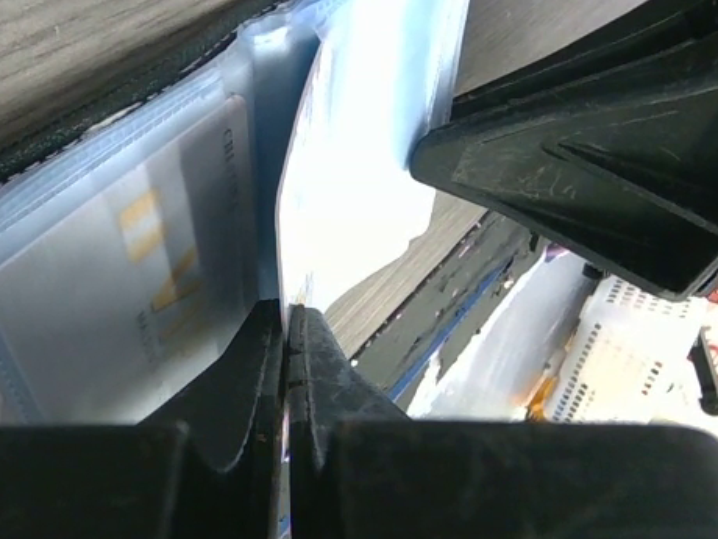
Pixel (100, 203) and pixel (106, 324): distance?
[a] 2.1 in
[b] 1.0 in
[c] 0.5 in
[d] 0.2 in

b

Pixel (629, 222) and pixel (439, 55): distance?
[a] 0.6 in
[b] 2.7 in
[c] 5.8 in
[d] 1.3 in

b

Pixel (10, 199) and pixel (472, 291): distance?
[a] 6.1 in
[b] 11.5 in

b

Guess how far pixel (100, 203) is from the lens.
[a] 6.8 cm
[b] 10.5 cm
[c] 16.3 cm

b

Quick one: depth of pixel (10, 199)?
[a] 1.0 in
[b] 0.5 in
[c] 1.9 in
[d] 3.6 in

d

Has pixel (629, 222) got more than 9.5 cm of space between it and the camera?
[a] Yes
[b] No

a

